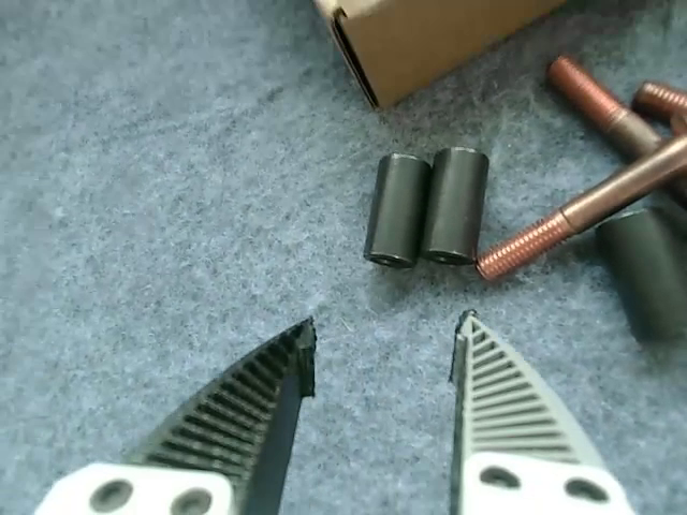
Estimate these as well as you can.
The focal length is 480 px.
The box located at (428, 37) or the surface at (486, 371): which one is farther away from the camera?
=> the box located at (428, 37)
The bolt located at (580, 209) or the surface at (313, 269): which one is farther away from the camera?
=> the surface at (313, 269)
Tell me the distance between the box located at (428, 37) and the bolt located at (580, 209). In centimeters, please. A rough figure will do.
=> about 7 cm
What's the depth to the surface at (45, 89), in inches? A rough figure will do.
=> about 9 in
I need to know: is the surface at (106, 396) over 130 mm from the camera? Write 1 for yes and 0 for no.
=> 1
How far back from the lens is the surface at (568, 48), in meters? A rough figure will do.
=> about 0.16 m
